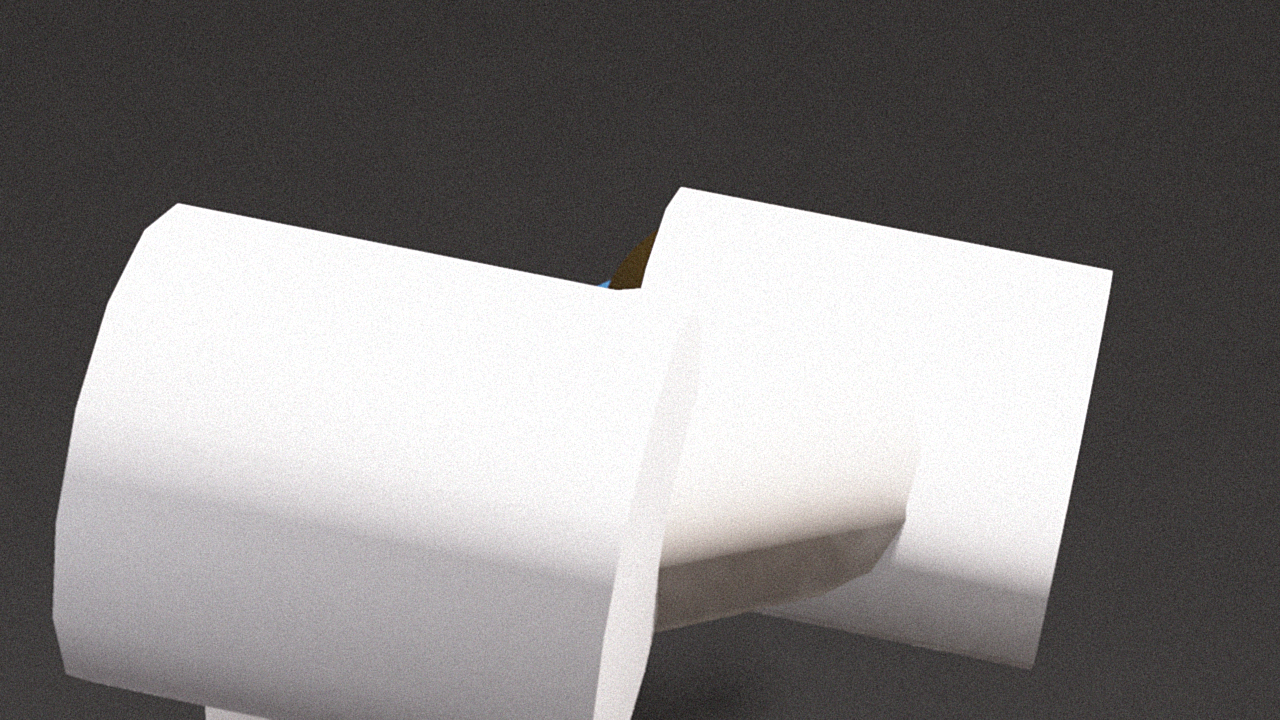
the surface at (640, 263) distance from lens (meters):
1.098
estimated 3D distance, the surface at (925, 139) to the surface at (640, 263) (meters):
0.745
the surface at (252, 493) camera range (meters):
0.741
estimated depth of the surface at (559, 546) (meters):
0.734
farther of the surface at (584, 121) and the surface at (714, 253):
surface at (584, 121)
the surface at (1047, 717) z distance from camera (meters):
1.534
